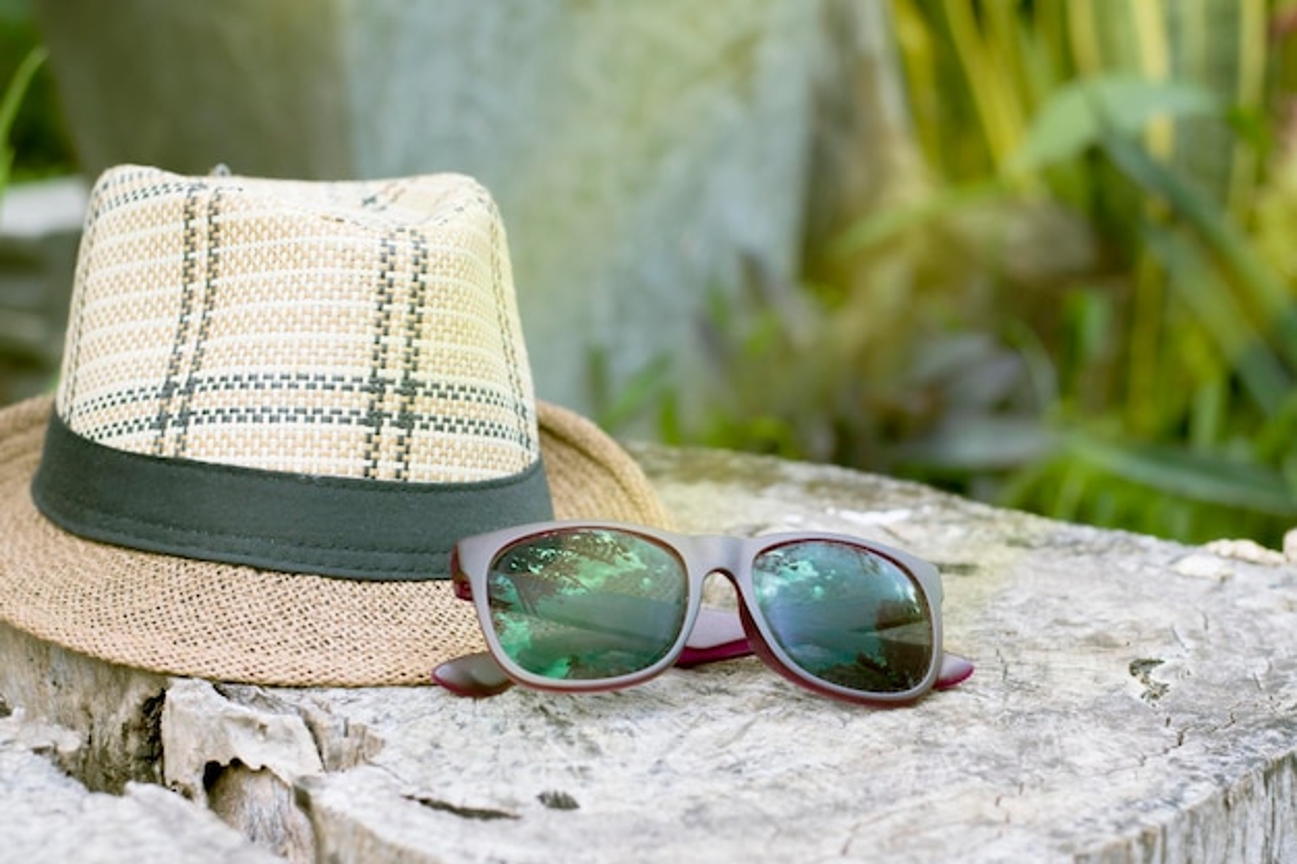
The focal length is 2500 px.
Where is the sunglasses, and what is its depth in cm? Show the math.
Location: (666, 618)
Edges: (454, 589), (939, 622)
Size in pixels = sqrt((939 - 454)^2 + (622 - 589)^2) = 486 px
True size: about 14.5 cm
Depth = focal length * true size / size in pixels = 2500 * 14.5 / 486 = 74.6 cm
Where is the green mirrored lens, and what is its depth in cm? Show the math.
Location: (587, 603)
Edges: (490, 603), (686, 601)
Size in pixels = sqrt((686 - 490)^2 + (603 - 601)^2) = 196 px
True size: about 5.8 cm
Depth = focal length * true size / size in pixels = 2500 * 5.8 / 196 = 74.0 cm
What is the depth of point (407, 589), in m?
0.779
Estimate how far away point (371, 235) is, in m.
0.790
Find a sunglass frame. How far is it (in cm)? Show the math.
Location: (697, 574)
Edges: (452, 579), (937, 620)
Size in pixels = sqrt((937 - 452)^2 + (620 - 579)^2) = 487 px
True size: about 14.5 cm
Depth = focal length * true size / size in pixels = 2500 * 14.5 / 487 = 74.4 cm
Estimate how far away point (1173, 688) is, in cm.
77.9
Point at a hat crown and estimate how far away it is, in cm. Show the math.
Location: (301, 328)
Edges: (73, 299), (525, 353)
Size in pixels = sqrt((525 - 73)^2 + (353 - 299)^2) = 455 px
True size: about 14.3 cm
Depth = focal length * true size / size in pixels = 2500 * 14.3 / 455 = 78.6 cm
